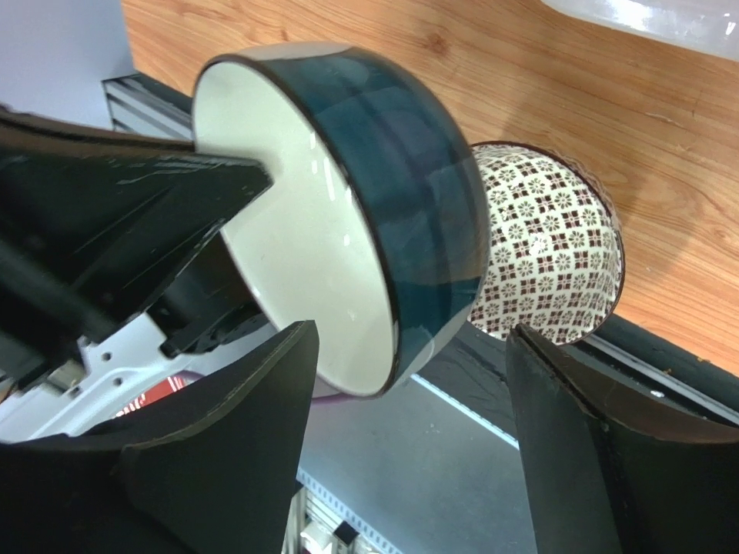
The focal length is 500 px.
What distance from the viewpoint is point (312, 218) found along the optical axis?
7.92 inches

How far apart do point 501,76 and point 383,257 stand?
20.3 centimetres

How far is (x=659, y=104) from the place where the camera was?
22.7 cm

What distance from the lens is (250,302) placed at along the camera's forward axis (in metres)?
0.35

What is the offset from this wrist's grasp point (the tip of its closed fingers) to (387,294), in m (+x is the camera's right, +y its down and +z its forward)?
(-0.007, -0.012, -0.029)

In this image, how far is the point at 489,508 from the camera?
1.559 ft

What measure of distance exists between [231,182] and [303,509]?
29.47 inches

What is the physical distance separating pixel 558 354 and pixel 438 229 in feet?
0.14

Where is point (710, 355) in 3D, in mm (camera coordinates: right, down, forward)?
(195, 45, 267)

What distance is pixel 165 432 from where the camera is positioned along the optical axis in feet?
0.24

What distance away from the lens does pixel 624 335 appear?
307mm

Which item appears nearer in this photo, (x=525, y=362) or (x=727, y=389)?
(x=525, y=362)

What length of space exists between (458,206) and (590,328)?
141 millimetres

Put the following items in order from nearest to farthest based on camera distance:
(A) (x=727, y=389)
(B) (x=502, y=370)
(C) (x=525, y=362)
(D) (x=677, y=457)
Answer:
(D) (x=677, y=457) → (C) (x=525, y=362) → (A) (x=727, y=389) → (B) (x=502, y=370)

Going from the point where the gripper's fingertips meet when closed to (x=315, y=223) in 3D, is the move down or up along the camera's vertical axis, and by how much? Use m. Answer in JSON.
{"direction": "up", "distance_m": 0.038}

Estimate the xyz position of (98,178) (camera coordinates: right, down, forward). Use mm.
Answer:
(-85, -31, 163)

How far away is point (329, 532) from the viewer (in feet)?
2.46

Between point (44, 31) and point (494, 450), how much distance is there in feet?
1.89

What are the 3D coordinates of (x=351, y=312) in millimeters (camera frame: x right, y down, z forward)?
(-6, 13, 192)

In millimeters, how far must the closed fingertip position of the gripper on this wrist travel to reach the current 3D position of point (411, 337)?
19

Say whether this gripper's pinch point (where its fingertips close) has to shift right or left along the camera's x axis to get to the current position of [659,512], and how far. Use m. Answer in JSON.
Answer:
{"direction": "right", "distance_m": 0.022}

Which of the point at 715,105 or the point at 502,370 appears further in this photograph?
the point at 502,370

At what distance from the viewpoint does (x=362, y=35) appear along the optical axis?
1.050 ft

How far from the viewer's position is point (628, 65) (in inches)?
8.99

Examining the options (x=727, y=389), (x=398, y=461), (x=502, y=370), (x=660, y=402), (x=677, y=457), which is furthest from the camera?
(x=398, y=461)

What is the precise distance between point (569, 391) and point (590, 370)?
0.01m

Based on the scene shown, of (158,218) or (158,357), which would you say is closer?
(158,218)
